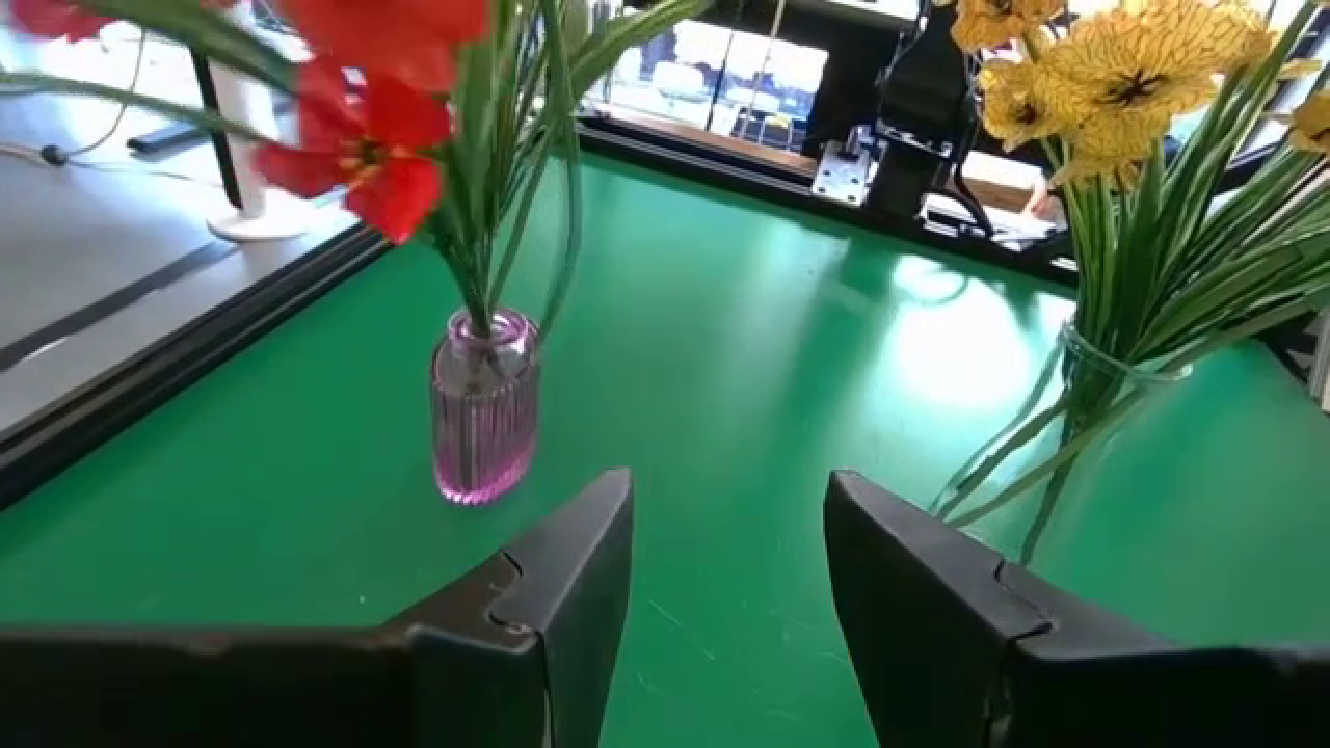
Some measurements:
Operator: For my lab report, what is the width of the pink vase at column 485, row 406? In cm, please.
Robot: 4.6 centimeters.
